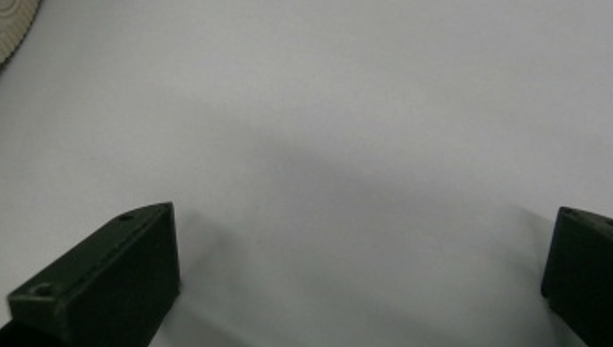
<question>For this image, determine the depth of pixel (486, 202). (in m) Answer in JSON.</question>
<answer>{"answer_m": 0.111}</answer>
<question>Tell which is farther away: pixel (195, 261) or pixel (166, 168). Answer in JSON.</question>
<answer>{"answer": "pixel (166, 168)"}</answer>
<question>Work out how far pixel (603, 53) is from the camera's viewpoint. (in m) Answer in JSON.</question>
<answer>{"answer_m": 0.132}</answer>
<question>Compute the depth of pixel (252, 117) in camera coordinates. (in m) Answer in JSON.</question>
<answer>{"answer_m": 0.130}</answer>
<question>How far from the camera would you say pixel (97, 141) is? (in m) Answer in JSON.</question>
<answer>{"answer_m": 0.129}</answer>
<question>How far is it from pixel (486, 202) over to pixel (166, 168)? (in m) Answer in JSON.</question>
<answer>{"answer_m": 0.096}</answer>
